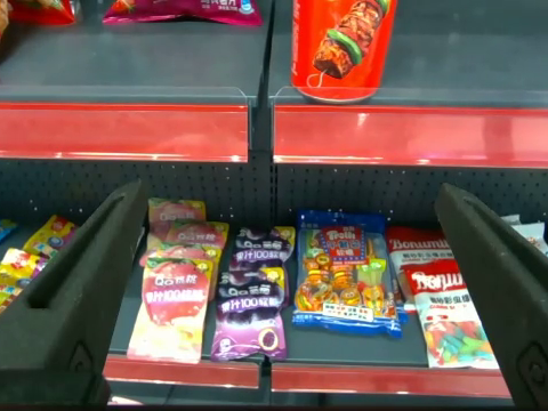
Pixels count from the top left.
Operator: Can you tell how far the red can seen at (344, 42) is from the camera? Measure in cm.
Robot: About 23.0 cm.
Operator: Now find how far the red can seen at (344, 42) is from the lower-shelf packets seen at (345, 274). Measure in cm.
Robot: Somewhere around 43.9 cm.
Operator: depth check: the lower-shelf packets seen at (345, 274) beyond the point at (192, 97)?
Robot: yes
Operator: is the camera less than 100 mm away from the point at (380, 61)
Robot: no
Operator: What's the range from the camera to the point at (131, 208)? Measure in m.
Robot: 0.113 m from the camera.
